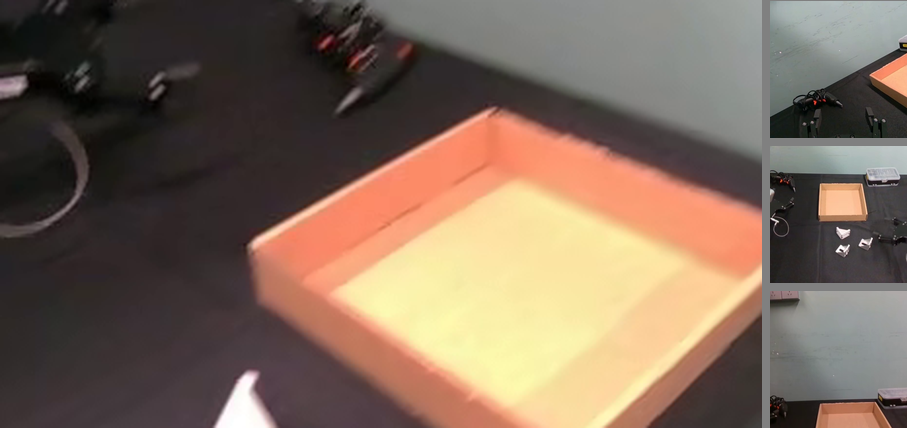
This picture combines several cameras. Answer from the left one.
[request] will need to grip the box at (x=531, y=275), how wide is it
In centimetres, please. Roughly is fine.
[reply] 20 centimeters.
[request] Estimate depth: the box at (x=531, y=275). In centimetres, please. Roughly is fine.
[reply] 43 centimeters.
